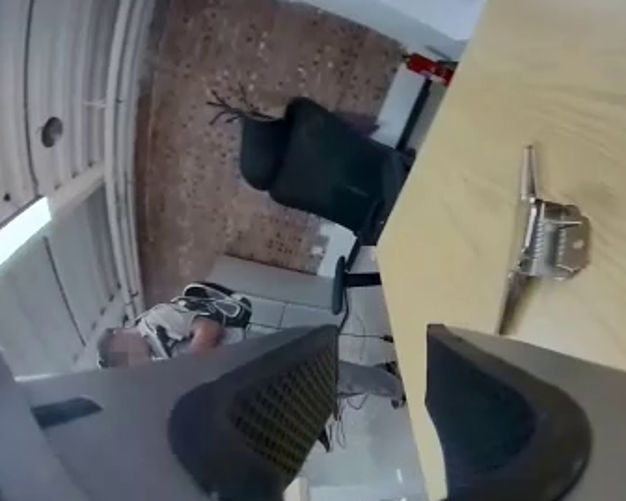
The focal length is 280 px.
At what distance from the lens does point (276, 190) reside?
1.203 m

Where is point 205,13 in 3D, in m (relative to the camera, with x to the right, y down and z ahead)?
(-0.999, -1.852, 1.840)

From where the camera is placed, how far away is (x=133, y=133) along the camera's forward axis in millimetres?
2424

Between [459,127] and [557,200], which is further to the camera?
[459,127]

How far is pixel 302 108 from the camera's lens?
0.888 metres

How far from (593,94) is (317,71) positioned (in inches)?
94.19

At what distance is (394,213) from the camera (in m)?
0.534

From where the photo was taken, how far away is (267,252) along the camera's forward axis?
3.265 metres

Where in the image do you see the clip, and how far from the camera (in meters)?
(544, 239), 0.163 meters

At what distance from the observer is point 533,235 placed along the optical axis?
0.548 feet

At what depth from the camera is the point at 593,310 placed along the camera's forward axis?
13.5cm

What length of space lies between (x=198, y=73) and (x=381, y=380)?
2.679 metres

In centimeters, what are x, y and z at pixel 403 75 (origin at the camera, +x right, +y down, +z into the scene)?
(72.0, -147.3, 200.2)

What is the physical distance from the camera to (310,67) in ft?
6.785

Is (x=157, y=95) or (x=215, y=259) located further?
(x=215, y=259)

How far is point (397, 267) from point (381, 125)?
86.76 inches

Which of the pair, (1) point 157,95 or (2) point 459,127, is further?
(1) point 157,95

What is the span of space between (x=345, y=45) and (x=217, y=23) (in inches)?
43.38
